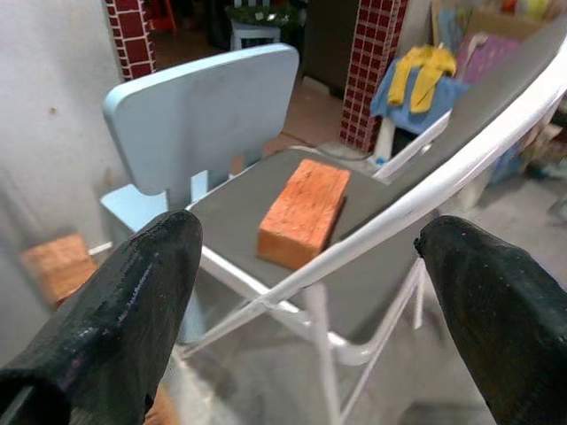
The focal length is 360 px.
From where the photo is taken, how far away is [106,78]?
2.628 ft

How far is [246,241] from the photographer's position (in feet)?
1.92

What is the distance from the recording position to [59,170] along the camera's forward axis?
0.85 m

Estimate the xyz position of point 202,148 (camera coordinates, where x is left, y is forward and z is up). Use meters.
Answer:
(0.140, 0.618, 0.103)

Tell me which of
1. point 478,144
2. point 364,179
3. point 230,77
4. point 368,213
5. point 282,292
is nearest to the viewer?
point 478,144

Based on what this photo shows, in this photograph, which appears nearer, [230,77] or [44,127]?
[230,77]

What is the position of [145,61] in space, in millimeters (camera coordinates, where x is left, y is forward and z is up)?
(310, 804, 330)

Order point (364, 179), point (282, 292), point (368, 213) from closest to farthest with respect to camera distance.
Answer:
point (368, 213) → point (282, 292) → point (364, 179)

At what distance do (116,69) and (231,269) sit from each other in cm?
56.4

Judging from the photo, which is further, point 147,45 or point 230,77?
point 147,45

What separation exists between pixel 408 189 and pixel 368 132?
52.06 inches

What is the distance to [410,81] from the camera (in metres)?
1.30

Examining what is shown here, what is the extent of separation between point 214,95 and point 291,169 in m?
0.24

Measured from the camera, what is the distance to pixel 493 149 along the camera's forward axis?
24.8 cm

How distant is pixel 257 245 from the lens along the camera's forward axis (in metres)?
0.58

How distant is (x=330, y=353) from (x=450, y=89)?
1080 millimetres

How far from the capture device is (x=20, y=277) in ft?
1.43

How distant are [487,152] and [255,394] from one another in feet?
2.47

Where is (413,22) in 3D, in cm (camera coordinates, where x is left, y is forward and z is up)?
(-48.3, 133.7, 69.4)

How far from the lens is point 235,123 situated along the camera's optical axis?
65.1 cm

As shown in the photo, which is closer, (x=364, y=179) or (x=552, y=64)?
(x=552, y=64)

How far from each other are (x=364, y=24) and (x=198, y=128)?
3.396 feet

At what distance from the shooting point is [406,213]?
0.28 m
